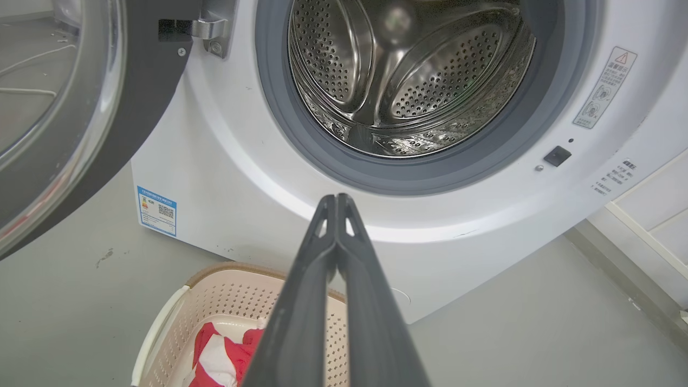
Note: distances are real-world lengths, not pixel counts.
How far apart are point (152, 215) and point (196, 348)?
24.1cm

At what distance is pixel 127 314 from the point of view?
43.3 cm

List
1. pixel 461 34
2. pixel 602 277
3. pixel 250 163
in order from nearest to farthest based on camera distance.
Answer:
pixel 250 163 < pixel 461 34 < pixel 602 277

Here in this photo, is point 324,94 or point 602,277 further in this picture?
point 602,277

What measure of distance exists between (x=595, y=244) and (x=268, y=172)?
1.703 m

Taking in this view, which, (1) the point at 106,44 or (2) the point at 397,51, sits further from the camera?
(2) the point at 397,51

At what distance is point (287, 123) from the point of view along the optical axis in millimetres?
344

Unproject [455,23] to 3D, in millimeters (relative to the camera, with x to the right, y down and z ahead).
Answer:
(241, -367, 564)

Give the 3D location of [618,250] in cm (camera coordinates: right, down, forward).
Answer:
(150.4, 31.4, 142.2)

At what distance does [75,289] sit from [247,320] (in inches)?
11.19

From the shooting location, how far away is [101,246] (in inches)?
18.96

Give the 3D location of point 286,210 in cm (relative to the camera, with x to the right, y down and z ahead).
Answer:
(-8.9, 2.7, 41.9)

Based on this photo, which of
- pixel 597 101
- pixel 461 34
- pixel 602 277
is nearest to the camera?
pixel 597 101

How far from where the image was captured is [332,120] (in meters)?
0.709

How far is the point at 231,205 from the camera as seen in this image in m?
0.429

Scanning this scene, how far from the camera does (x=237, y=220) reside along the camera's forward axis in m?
0.451

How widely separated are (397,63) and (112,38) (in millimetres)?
607

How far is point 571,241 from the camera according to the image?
4.349 ft

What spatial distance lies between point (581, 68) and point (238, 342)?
60.9cm

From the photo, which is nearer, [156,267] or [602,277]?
[156,267]

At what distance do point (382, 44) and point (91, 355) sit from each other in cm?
77.7

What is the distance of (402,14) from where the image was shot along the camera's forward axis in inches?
22.14

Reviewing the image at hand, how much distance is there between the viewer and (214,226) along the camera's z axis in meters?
0.474
